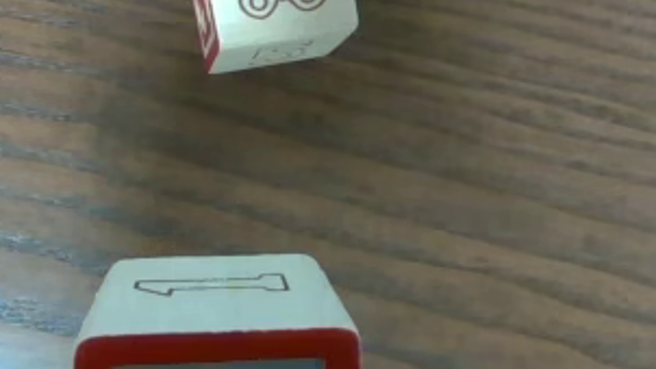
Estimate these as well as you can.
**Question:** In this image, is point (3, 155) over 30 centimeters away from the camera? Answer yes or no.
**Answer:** no

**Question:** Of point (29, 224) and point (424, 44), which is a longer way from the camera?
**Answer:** point (424, 44)

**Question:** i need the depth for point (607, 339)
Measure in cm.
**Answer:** 19.6

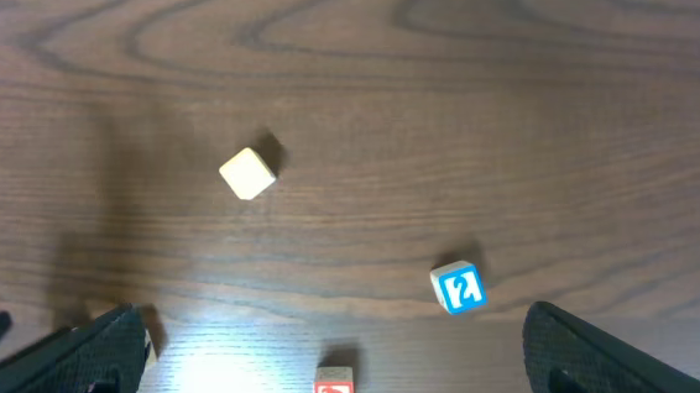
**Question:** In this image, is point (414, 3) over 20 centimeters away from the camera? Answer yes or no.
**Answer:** yes

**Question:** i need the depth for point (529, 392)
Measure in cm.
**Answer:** 33.3

